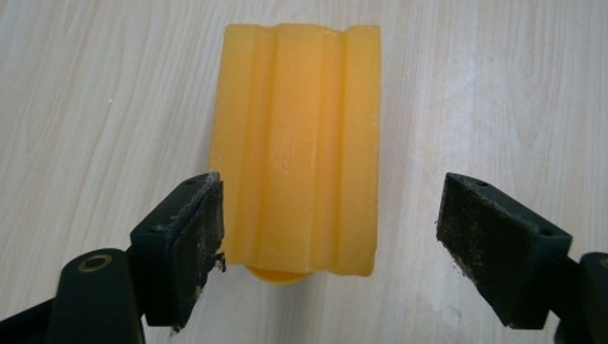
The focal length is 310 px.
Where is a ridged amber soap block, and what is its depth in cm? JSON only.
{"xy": [294, 158], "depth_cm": 12.7}
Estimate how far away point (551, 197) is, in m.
0.20
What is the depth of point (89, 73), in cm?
24.3
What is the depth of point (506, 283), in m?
0.07
